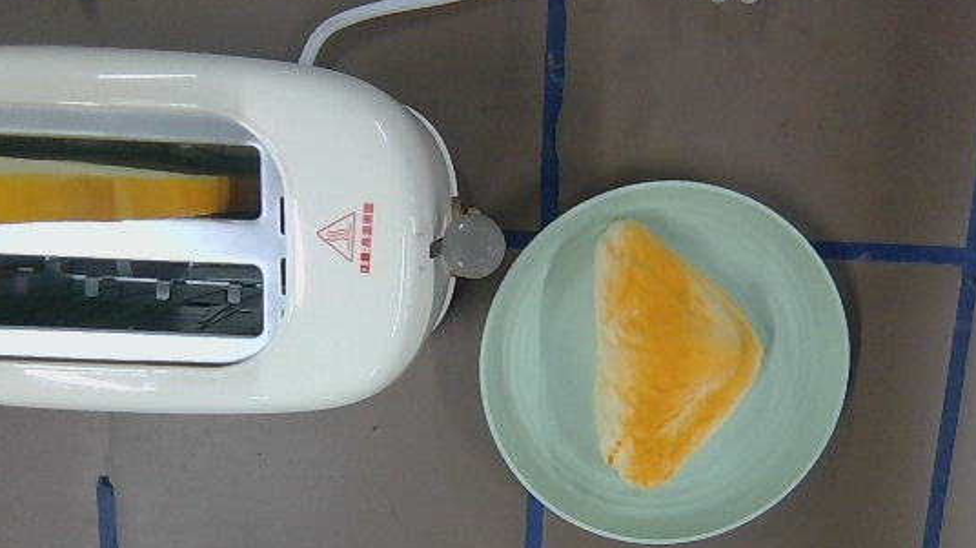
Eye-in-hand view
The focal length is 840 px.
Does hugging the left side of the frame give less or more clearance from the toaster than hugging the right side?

less

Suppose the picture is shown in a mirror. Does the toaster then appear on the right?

yes

